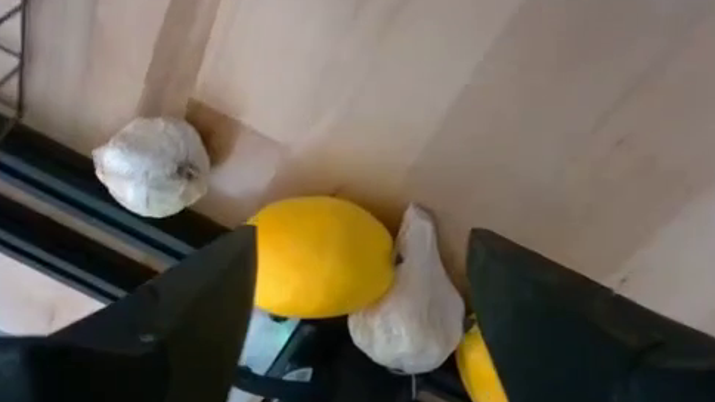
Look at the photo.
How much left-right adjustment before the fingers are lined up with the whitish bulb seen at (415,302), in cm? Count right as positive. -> 3.1
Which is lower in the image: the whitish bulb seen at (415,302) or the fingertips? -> The whitish bulb seen at (415,302)
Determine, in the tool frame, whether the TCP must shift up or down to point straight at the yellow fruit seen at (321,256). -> down
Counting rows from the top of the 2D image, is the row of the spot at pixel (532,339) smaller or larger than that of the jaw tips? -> Larger
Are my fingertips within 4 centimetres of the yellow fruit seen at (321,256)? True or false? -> False
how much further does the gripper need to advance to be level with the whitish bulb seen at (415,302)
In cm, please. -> 6.2
